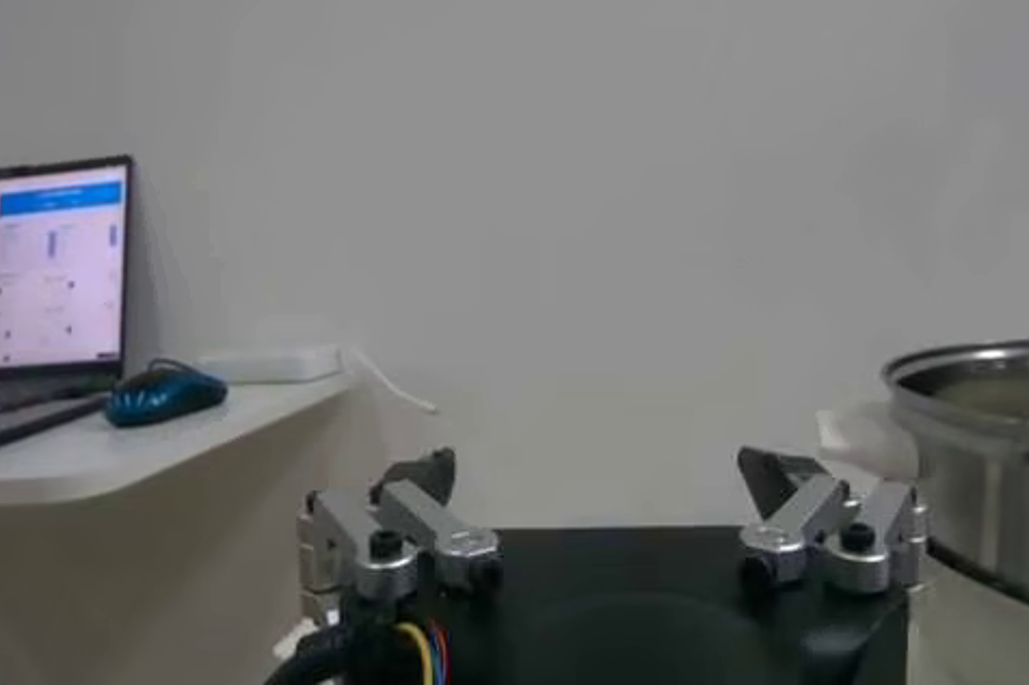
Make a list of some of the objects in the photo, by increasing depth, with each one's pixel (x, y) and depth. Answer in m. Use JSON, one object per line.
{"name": "white cloth", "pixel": [865, 437], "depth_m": 0.360}
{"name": "blue computer mouse", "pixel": [167, 390], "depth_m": 0.544}
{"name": "white power adapter", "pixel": [308, 364], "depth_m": 0.684}

